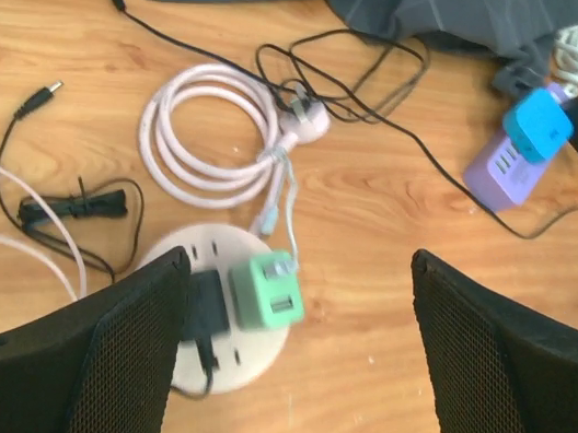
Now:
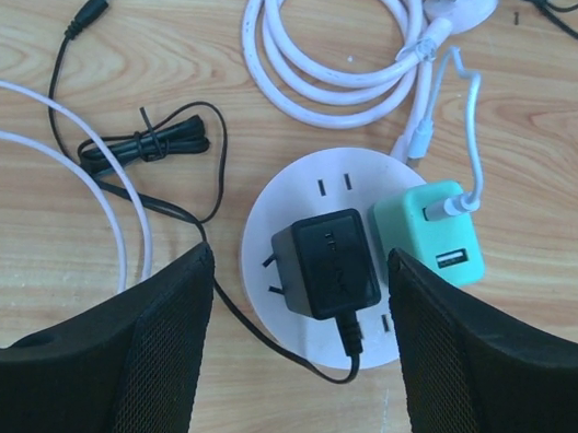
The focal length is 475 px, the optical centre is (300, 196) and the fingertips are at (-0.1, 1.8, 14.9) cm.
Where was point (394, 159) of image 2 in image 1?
[249, 233]
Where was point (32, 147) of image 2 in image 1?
out of view
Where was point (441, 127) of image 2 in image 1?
[305, 194]
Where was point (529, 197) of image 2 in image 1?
[371, 238]
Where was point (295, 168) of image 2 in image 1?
[175, 238]
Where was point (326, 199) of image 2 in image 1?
[198, 262]
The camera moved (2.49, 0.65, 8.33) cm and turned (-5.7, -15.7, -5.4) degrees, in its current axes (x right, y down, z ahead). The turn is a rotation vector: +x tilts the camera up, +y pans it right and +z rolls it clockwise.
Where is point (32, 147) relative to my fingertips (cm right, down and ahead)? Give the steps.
Same point in image 1: out of view, so can't triangulate
Depth by eye ≈ 20.3 cm
Right of the camera = (x - centre x) · depth / focal length = (32 - 300) · 20.3 / 475 = -11.5 cm
Down from the camera = (y - centre y) · depth / focal length = (147 - 196) · 20.3 / 475 = -2.1 cm
From the fingertips = (right, down, depth) - fingertips = (-11.5, -2.1, 20.3) - (-0.1, 1.8, 14.9) = (-11.4, -3.9, 5.4) cm
Between the fingers? no
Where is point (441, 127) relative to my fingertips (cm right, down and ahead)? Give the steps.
Same point in image 1: (305, 194)
Lens distortion: small
Corrected for the turn = (305, 194) rotated by (5.7, 15.7, 5.4) degrees = (442, 152)
Disparity in y = 152 - 127 = 25 px
Pixels from centre = 152 - 196 = -44 px
Depth = (focal length · move down - pixels from centre · move ahead) / disparity = (475 · 0.65 - (-44) · 8.33) / 25 = (308.75 - (-366.52)) / 25 = 675.27 / 25 = 27.0 cm
Right of the camera = (x - centre x) · depth / focal length = (441 - 300) · 27.0 / 475 = 8.0 cm
Down from the camera = (y - centre y) · depth / focal length = (127 - 196) · 27.0 / 475 = -3.9 cm
From the fingertips = (right, down, depth) - fingertips = (8.0, -3.9, 27.0) - (-0.1, 1.8, 14.9) = (8.1, -5.7, 12.1) cm
Between the fingers? no
